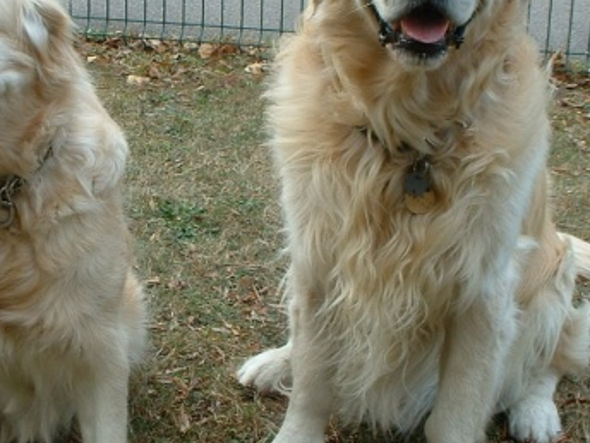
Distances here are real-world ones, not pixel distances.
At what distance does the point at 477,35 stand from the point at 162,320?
1545 mm

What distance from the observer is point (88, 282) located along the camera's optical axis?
8.71 feet

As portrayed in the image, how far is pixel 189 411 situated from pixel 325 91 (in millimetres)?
1059

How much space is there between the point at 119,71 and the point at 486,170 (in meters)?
3.70

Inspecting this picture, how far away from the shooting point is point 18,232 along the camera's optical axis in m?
2.63

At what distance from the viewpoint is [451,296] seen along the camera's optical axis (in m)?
2.87

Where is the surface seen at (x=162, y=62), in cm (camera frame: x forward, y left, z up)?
(625, 75, 90)

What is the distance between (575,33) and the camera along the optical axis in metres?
7.19

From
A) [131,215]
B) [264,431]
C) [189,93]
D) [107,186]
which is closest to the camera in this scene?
[107,186]

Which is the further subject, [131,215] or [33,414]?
[131,215]

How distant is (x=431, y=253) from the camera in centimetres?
280

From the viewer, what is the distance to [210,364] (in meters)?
3.53

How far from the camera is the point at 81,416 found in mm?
2768

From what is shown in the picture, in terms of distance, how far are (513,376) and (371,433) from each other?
1.44ft

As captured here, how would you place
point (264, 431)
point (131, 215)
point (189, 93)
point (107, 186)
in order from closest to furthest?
point (107, 186) → point (264, 431) → point (131, 215) → point (189, 93)

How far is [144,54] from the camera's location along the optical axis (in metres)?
6.38

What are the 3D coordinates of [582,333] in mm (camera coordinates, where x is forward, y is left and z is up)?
(3445, -861, -337)

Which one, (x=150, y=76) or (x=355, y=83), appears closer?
(x=355, y=83)

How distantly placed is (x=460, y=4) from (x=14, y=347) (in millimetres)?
1336

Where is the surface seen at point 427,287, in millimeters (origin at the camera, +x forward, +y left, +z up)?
(2847, -333, -166)

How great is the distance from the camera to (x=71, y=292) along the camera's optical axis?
2638 millimetres

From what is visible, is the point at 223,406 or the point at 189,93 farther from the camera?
the point at 189,93

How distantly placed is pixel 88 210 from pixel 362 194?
0.69m
